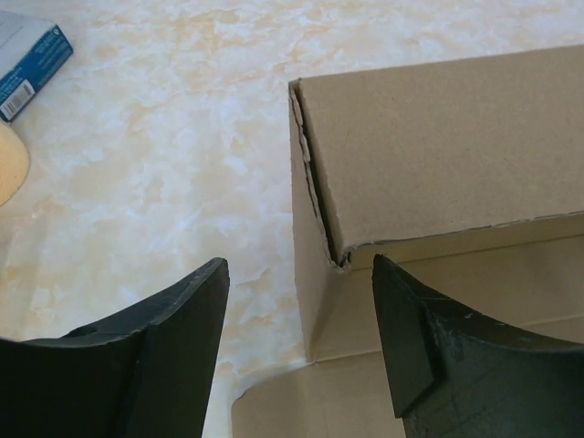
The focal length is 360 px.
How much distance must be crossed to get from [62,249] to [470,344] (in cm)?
30.1

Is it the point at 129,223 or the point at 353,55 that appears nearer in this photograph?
the point at 129,223

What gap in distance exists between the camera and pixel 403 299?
4.06 inches

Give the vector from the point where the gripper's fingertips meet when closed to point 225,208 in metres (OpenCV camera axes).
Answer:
(-0.059, -0.028, 0.142)

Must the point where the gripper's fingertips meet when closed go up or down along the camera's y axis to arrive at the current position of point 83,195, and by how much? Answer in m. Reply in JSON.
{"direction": "up", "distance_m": 0.039}

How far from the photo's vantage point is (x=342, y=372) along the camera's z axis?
0.768 ft

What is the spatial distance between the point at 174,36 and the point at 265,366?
0.354m

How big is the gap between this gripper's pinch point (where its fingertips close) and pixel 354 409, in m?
0.131

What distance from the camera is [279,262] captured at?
270 mm

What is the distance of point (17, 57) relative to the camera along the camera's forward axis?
1.065 ft

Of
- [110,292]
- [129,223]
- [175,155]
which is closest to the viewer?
[110,292]

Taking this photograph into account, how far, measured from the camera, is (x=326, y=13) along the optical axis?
406 millimetres

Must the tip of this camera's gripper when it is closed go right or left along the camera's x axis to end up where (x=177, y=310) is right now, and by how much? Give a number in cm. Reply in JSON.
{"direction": "left", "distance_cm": 3.1}

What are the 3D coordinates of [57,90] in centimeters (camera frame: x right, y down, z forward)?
(-24.0, -12.9, 35.3)

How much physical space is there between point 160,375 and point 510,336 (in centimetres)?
7.4

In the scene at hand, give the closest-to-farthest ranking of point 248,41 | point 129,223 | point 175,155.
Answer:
point 129,223, point 175,155, point 248,41

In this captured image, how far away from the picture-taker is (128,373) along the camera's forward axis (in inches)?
2.57

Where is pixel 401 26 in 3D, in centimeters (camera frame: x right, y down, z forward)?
(11.8, -21.7, 39.6)

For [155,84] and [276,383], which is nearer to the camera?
[276,383]

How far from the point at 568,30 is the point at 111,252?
51.5 centimetres

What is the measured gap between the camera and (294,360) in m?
0.238

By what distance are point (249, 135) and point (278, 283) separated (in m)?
0.142

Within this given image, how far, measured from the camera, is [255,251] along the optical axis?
27.4 centimetres

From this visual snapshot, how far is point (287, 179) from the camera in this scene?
0.995 ft

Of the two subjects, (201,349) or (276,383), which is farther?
(276,383)

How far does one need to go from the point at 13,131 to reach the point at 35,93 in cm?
5.9

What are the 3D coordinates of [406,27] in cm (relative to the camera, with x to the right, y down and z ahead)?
(12.2, -21.4, 39.4)
